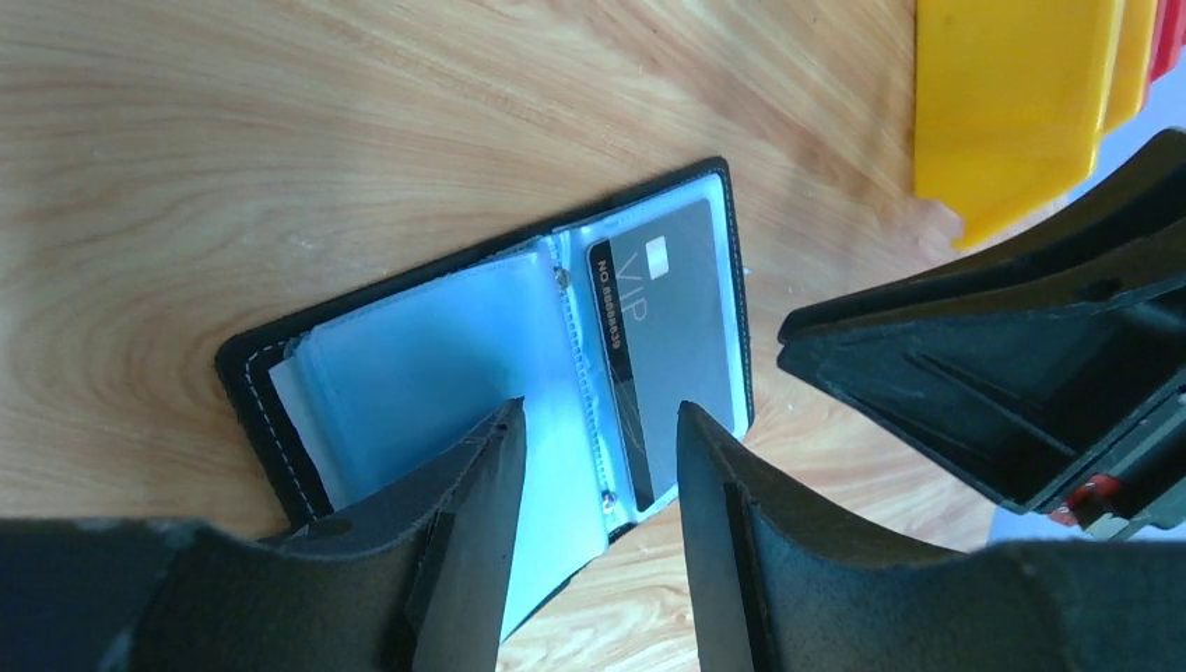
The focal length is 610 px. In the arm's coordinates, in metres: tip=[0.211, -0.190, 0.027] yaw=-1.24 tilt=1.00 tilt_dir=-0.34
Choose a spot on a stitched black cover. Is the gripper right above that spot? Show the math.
Stitched black cover: at (249, 356)
Going straight down, the gripper lands at: (560, 401)
Error right in the picture ~ -0.071 m
Error up in the picture ~ 0.021 m
Picture right, in the arm's axes = (cos(yaw), sin(yaw)) = (cos(-1.24), sin(-1.24)) = (0.325, -0.946)
Picture up, in the arm's axes = (-sin(yaw), cos(yaw)) = (0.946, 0.325)
Move = error right * picture right + error up * picture up = -0.071 * (0.325, -0.946) + 0.021 * (0.946, 0.325) = (-0.003, 0.074) m
New position = tip + move = (0.211, -0.190) + (-0.003, 0.074) = (0.208, -0.116) m
Distance to move = sqrt((-0.003)**2 + 0.074**2) = 0.074 m
Lined up (within 0.02 m)? 0.074 >= 0.02, so no
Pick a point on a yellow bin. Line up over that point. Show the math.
Yellow bin: at (1031, 63)
Going straight down, the gripper lands at: (560, 401)
Error right in the picture ~ 0.224 m
Error up in the picture ~ 0.121 m
Picture right, in the arm's axes = (cos(yaw), sin(yaw)) = (cos(-1.24), sin(-1.24)) = (0.325, -0.946)
Picture up, in the arm's axes = (-sin(yaw), cos(yaw)) = (0.946, 0.325)
Move = error right * picture right + error up * picture up = 0.224 * (0.325, -0.946) + 0.121 * (0.946, 0.325) = (0.187, -0.173) m
New position = tip + move = (0.211, -0.190) + (0.187, -0.173) = (0.398, -0.363) m
Distance to move = sqrt(0.187**2 + (-0.173)**2) = 0.255 m
Lined up before moving (within 0.02 m)? 0.255 >= 0.02, so no
